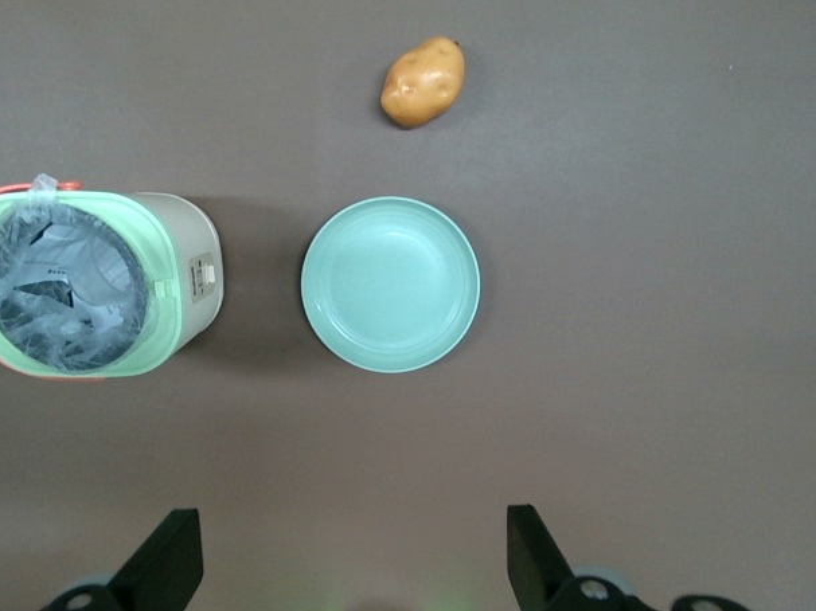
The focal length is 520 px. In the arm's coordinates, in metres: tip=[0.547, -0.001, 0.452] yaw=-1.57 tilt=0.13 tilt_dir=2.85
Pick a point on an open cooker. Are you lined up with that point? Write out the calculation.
Open cooker: pixel (84, 288)
Spot straight below the gripper: (399, 271)
Offset right in the image ≈ -0.255 m
Offset up in the image ≈ 0.017 m, after correcting for the viewing angle (in raw pixels, the point is below the landing spot)
Image right, in the arm's axes = (cos(yaw), sin(yaw)) = (cos(-1.57), sin(-1.57)) = (0.001, -1.000)
Image up, in the arm's axes = (-sin(yaw), cos(yaw)) = (1.000, 0.001)
Move = offset right × image right + offset up × image up = -0.255 × (0.001, -1.000) + 0.017 × (1.000, 0.001) = (0.017, 0.255) m
Target = tip + move = (0.547, -0.001) + (0.017, 0.255) = (0.564, 0.254) m
Length of the move = √(0.017² + 0.255²) = 0.256 m
Lined up (within 0.02 m)? 0.256 ≥ 0.02, so no
